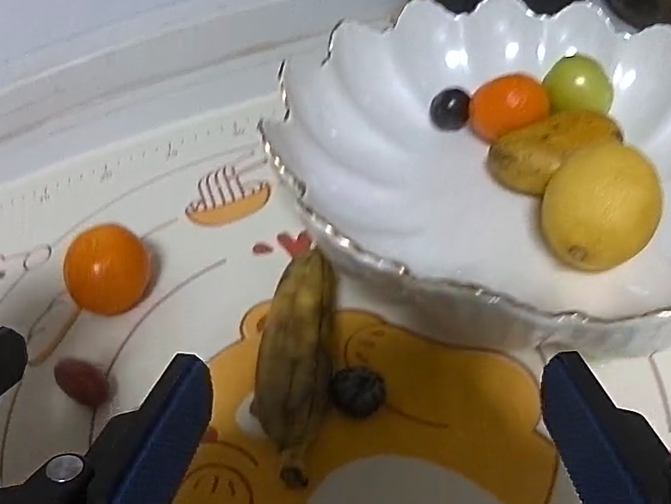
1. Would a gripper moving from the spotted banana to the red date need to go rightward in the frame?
no
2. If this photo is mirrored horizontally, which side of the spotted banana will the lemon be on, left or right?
left
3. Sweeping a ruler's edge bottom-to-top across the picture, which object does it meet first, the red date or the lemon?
the red date
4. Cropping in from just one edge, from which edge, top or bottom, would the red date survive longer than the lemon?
top
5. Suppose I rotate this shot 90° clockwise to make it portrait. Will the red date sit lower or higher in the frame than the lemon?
higher
